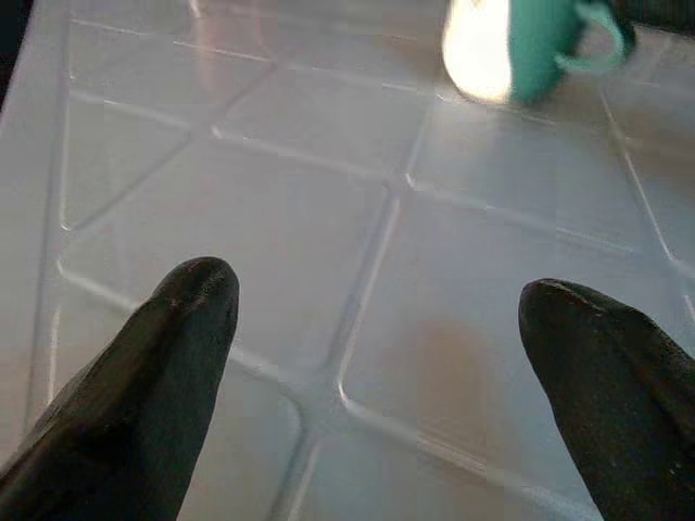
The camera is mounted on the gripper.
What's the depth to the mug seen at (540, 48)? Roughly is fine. 226 millimeters
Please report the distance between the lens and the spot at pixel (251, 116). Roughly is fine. 232 millimeters
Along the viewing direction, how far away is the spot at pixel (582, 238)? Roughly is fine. 169 millimeters
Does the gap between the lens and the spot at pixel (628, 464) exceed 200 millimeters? No
